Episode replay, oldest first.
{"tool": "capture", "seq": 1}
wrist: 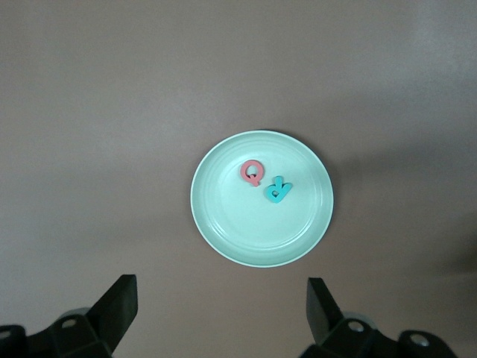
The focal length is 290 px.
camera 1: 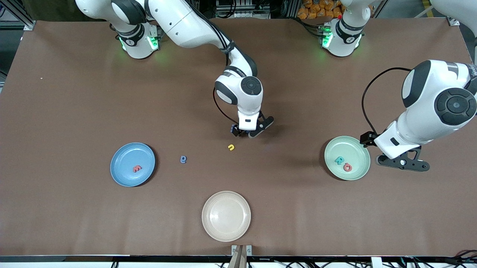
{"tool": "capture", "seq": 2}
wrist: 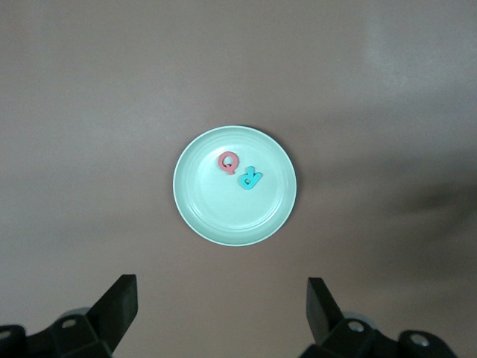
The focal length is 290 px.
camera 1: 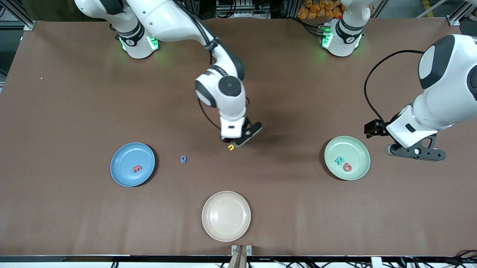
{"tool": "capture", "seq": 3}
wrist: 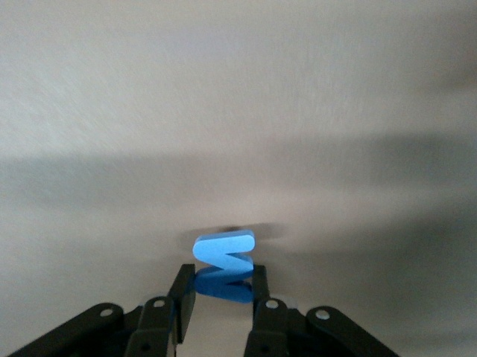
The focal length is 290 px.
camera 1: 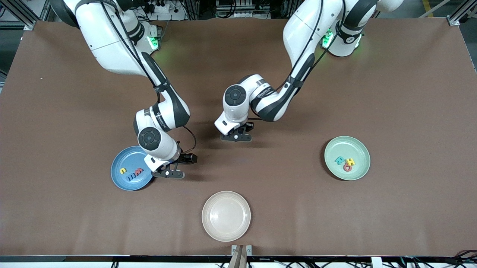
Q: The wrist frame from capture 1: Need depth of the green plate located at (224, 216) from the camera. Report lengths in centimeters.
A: roughly 43.7 centimeters
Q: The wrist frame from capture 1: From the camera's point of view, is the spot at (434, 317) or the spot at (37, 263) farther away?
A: the spot at (37, 263)
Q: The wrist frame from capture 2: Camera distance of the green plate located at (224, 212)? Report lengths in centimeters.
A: roughly 49.7 centimeters
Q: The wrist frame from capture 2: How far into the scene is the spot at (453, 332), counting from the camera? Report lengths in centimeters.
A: roughly 52.6 centimeters
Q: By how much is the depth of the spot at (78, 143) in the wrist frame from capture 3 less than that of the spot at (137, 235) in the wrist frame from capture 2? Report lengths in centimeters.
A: 35.8 centimeters
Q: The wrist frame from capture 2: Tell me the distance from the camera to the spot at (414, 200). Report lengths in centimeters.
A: roughly 48.1 centimeters
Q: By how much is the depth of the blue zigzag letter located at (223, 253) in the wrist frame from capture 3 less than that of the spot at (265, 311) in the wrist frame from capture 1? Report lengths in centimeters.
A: 32.5 centimeters
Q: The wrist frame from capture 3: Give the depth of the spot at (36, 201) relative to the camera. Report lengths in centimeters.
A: roughly 16.8 centimeters
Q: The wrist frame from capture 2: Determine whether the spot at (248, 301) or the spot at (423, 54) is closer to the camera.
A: the spot at (423, 54)
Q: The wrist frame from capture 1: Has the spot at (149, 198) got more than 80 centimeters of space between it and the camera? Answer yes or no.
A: no
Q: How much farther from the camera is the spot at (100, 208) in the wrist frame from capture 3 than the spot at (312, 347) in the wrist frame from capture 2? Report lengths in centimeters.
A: 8.3 centimeters
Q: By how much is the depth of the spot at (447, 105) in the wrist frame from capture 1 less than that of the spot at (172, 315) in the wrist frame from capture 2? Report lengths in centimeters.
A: 18.1 centimeters
